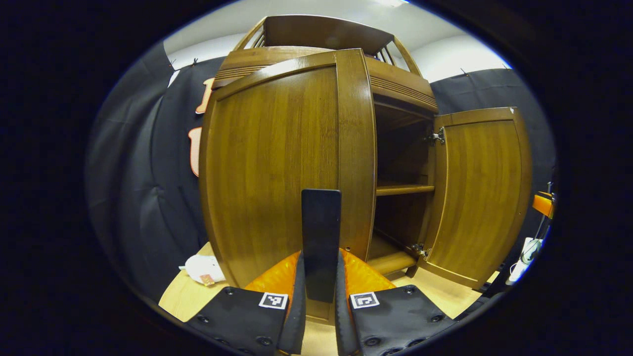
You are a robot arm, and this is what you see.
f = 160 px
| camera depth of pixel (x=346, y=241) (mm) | 155 |
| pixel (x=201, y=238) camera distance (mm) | 748 |
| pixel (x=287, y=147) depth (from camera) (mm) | 177 |
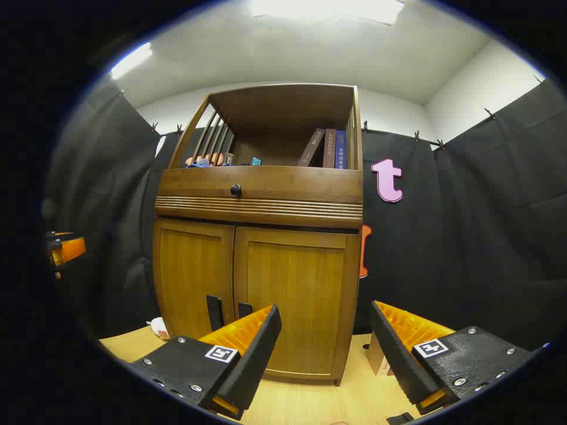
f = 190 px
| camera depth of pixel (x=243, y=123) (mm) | 847 |
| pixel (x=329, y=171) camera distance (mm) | 428 |
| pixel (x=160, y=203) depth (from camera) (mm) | 489 |
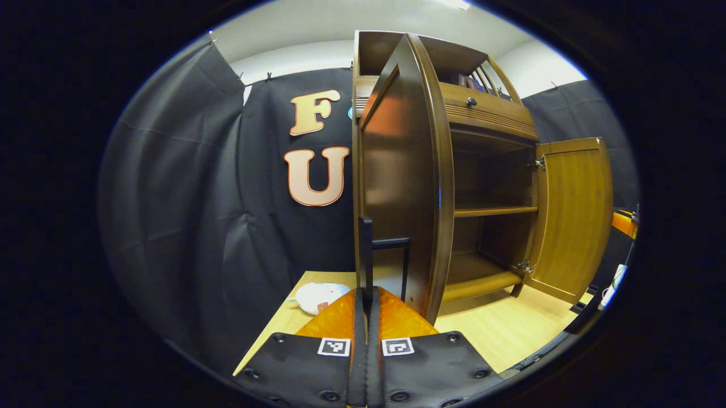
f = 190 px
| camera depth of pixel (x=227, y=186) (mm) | 672 |
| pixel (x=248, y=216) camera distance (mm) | 783 |
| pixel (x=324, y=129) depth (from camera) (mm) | 833 |
